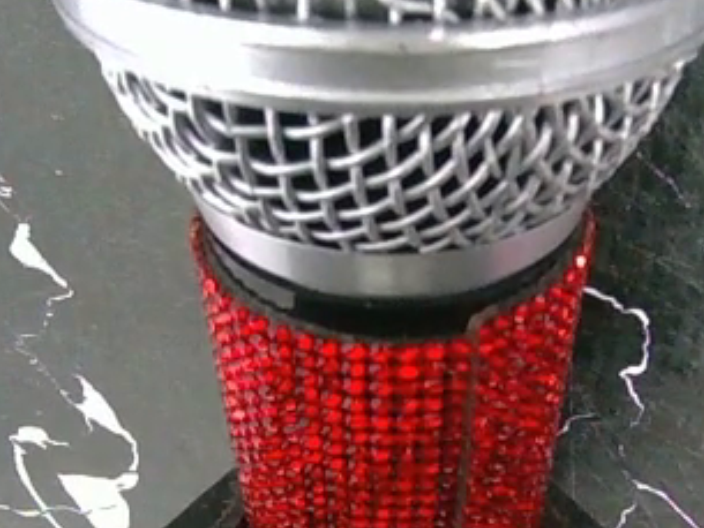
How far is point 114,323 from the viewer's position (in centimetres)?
15.0

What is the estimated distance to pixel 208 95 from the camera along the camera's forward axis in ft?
0.214

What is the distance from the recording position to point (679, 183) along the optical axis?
0.352 feet

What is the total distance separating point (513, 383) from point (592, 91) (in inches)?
1.28

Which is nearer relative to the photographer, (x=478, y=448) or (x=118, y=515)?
(x=478, y=448)

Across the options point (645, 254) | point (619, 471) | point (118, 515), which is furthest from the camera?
point (118, 515)

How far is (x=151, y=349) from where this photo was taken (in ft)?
0.497

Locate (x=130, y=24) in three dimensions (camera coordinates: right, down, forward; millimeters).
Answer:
(-15, -16, 65)

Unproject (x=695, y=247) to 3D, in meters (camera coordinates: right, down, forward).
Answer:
(0.043, -0.002, 0.111)

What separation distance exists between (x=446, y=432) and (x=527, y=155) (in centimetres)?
3.1

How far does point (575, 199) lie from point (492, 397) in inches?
0.83

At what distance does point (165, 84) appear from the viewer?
6.6 centimetres

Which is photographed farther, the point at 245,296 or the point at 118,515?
the point at 118,515

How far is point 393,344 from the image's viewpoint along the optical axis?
0.080m

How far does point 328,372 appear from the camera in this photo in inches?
3.25

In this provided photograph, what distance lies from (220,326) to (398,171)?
3.1 cm

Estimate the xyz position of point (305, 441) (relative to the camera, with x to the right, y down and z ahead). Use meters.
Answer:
(-0.005, 0.018, 0.090)

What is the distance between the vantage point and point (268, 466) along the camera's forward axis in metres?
0.097

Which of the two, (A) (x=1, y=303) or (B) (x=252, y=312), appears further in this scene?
(A) (x=1, y=303)

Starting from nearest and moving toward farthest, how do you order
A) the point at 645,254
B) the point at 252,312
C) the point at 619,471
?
the point at 252,312, the point at 645,254, the point at 619,471

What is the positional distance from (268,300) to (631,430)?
7.3cm

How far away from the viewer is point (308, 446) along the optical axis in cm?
9.0
